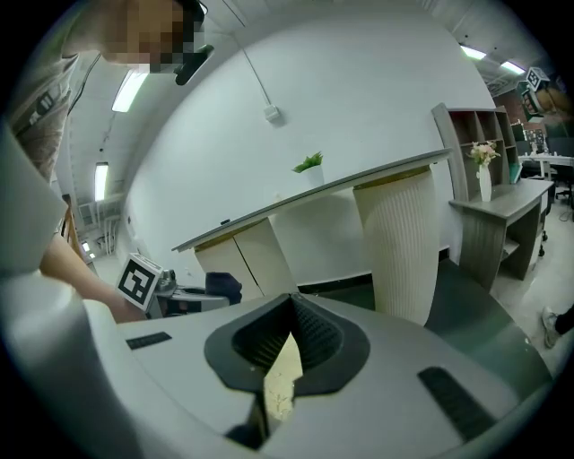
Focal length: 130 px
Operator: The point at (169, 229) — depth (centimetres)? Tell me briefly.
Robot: It's 137.4 cm away.
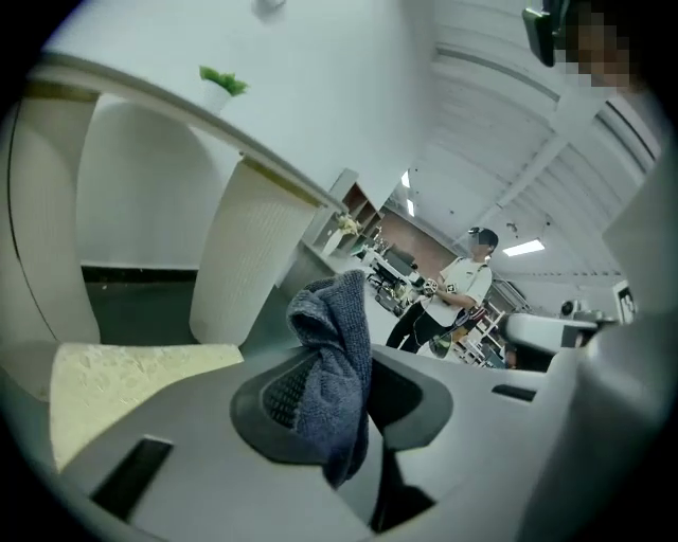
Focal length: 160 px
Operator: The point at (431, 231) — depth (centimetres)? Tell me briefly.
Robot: It's 457.5 cm away.
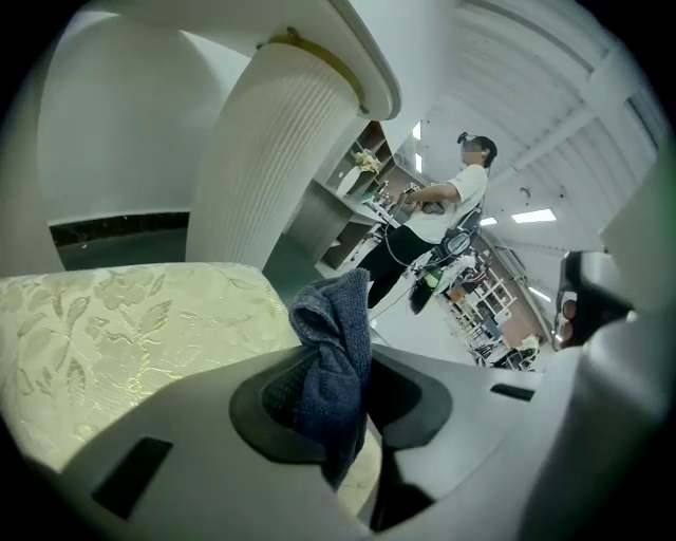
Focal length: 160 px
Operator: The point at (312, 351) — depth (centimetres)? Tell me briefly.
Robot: It's 8.7 cm away.
